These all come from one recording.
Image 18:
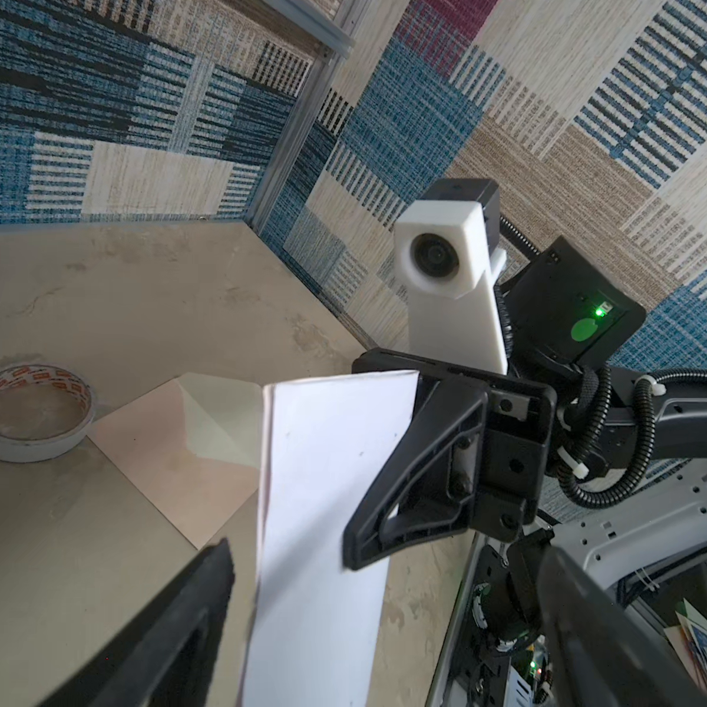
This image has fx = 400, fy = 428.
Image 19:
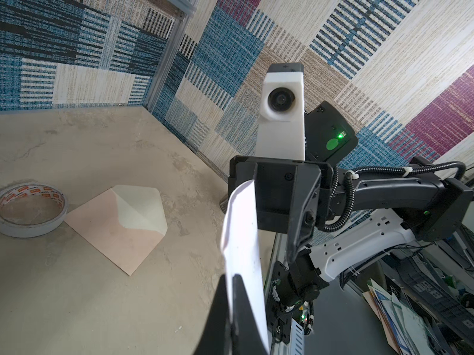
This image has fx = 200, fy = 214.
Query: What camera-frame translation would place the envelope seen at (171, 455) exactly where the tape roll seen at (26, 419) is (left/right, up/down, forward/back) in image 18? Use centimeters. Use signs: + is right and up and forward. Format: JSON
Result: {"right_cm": -10.4, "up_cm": 4.5, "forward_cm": -5.6}
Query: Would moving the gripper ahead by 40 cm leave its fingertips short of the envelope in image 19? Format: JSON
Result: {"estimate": false}
